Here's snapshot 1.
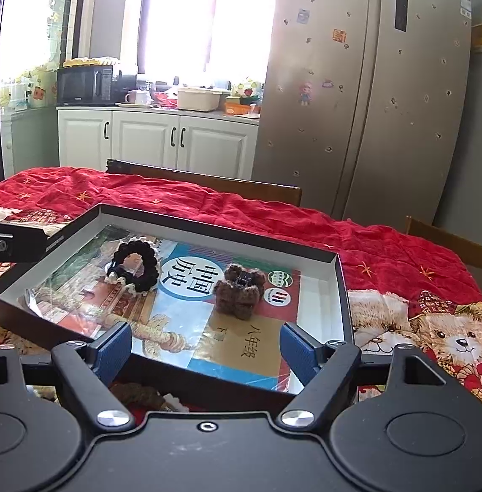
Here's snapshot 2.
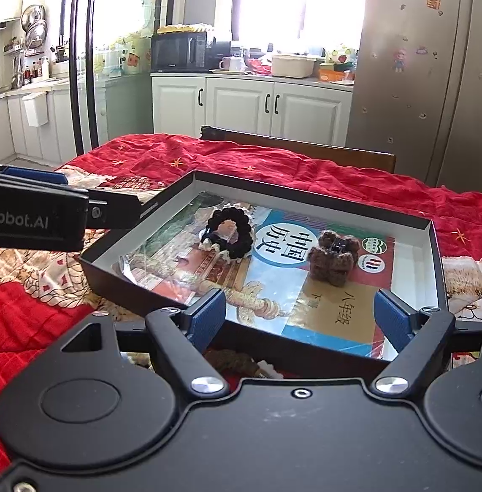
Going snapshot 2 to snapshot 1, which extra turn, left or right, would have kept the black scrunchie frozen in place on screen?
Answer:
left
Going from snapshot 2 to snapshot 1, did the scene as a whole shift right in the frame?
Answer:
no
